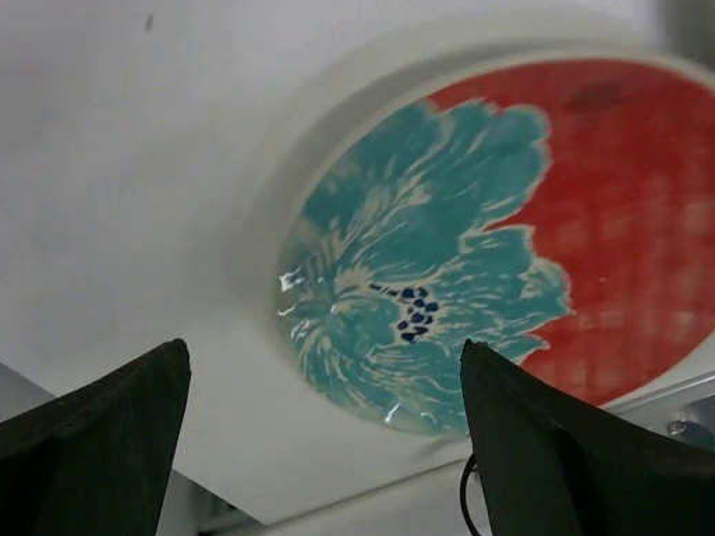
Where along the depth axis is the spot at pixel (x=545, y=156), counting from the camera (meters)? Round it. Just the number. 0.22
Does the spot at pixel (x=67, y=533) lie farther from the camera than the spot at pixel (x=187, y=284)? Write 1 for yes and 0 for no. 0
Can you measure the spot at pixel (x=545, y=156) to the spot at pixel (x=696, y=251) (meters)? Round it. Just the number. 0.09
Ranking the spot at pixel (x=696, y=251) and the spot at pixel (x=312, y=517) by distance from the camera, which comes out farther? spot at pixel (x=312, y=517)
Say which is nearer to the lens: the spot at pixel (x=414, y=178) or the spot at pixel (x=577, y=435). spot at pixel (x=577, y=435)
